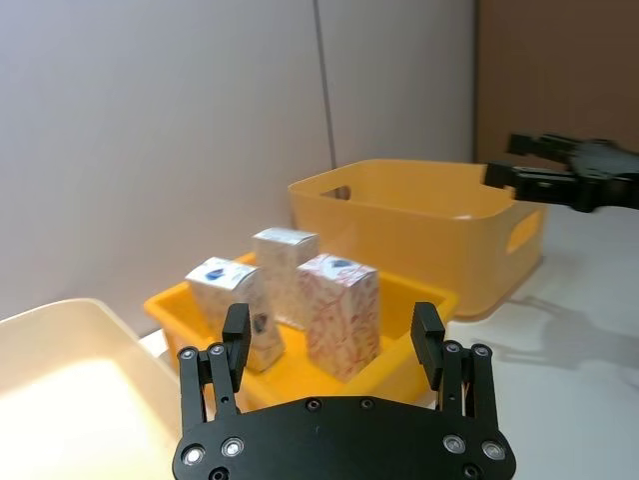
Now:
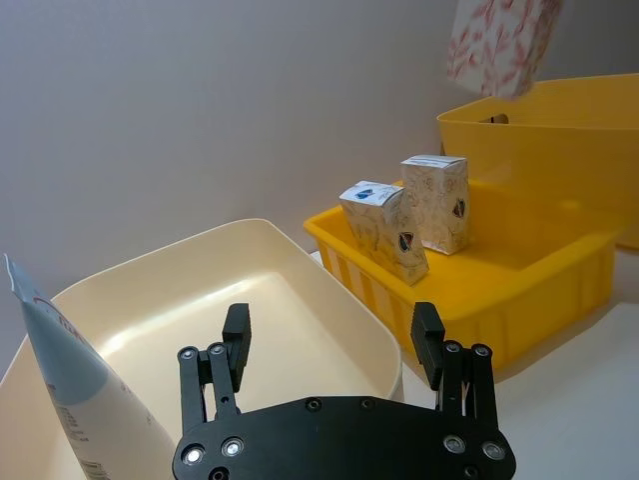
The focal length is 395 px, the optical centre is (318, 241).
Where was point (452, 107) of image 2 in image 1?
[302, 179]
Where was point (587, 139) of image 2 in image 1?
[419, 223]
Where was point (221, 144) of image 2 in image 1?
[37, 209]
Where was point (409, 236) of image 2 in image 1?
[264, 318]
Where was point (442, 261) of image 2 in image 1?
[297, 338]
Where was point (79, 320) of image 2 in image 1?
out of view
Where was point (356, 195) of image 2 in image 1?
[206, 275]
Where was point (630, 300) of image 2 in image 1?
hidden
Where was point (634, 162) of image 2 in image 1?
[455, 246]
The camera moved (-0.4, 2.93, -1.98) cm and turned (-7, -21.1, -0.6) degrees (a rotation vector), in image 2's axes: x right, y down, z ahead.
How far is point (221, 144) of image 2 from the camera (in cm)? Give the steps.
Match in image 1: (37, 209)
Lens distortion: small
Without the rotation = (37, 209) rotated by (7, 21.1, 0.6) degrees = (215, 167)
Disparity in y = 167 - 144 = 23 px
Pixels from centre = 167 - 241 = -74 px
Depth = (focal length * move down - pixels from centre * move ahead) / disparity = (395 * 2.93 - (-74) * (-1.98)) / 23 = (1157.35 - 146.52) / 23 = 1010.83 / 23 = 43.9 cm
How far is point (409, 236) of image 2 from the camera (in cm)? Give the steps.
Match in image 1: (264, 318)
Lens distortion: small
Without the rotation = (264, 318) rotated by (7, 21.1, 0.6) degrees = (411, 269)
Disparity in y = 269 - 236 = 33 px
Pixels from centre = 269 - 241 = 28 px
Depth = (focal length * move down - pixels from centre * move ahead) / disparity = (395 * 2.93 - 28 * (-1.98)) / 33 = (1157.35 - (-55.44)) / 33 = 1212.79 / 33 = 36.8 cm
